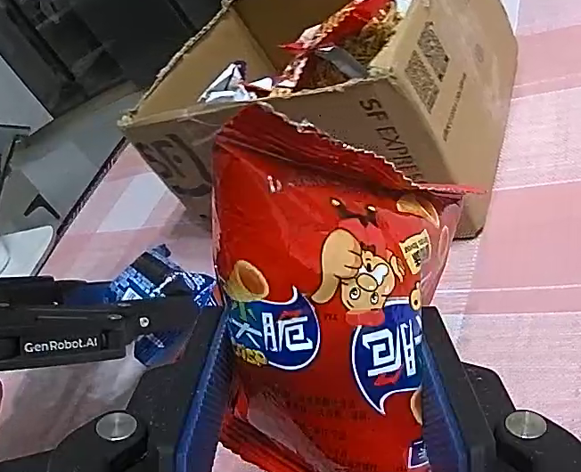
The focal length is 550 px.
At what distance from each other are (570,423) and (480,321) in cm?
7.3

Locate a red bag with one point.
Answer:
[329,287]

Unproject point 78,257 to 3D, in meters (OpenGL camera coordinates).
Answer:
(-0.226, -0.026, -0.557)

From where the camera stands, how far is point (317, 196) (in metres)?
0.111

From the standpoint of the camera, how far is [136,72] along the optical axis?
298.2 cm

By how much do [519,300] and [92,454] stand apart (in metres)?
0.222

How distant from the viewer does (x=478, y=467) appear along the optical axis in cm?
7.4

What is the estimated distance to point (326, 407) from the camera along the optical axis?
11.3cm

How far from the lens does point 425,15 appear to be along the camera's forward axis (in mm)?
253

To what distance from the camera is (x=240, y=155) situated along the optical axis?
0.368ft

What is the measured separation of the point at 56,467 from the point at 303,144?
7.8cm

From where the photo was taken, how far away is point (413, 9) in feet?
0.802

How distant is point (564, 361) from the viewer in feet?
0.698

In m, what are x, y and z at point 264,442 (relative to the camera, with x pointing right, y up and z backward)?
(-0.007, -0.051, -0.129)

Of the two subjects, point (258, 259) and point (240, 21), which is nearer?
point (258, 259)

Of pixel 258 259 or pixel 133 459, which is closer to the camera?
pixel 133 459

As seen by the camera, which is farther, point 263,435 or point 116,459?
point 263,435

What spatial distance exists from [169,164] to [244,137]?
0.272 m
